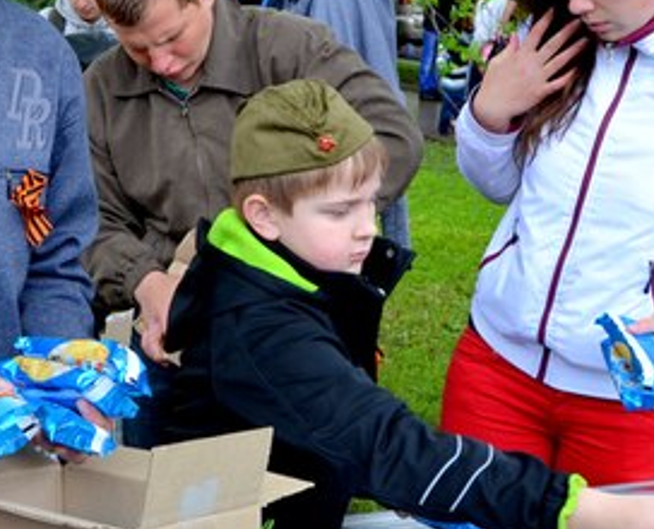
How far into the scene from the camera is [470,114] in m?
3.22

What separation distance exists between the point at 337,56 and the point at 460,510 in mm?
1796

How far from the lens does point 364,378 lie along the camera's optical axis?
2.30 metres

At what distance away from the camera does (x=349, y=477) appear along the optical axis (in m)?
2.36

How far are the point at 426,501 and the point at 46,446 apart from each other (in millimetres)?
510

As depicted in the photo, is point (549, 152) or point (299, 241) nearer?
point (299, 241)

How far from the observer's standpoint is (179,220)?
144 inches

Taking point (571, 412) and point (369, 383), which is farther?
point (571, 412)

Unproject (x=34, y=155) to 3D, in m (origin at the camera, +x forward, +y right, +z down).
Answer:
(2.20, -0.40, -0.15)

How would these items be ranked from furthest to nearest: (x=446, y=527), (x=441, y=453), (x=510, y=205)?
1. (x=510, y=205)
2. (x=446, y=527)
3. (x=441, y=453)

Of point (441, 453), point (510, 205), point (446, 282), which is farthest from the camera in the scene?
point (446, 282)

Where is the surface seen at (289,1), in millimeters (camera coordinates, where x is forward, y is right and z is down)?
(5758, -133, -947)

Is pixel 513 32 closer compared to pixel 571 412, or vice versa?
pixel 571 412

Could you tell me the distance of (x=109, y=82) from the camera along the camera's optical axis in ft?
12.3

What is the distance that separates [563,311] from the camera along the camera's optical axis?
2.99 m

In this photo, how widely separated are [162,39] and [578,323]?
1163 millimetres

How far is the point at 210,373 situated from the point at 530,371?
92 cm

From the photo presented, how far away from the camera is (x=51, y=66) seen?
2247mm

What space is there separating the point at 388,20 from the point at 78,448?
13.1ft

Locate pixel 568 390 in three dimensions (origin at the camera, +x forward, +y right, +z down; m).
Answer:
(3.06, 0.47, 0.24)

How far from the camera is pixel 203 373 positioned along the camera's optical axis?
242 cm

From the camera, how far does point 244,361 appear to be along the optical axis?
2325 millimetres

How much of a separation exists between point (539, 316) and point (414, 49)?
69.0 feet
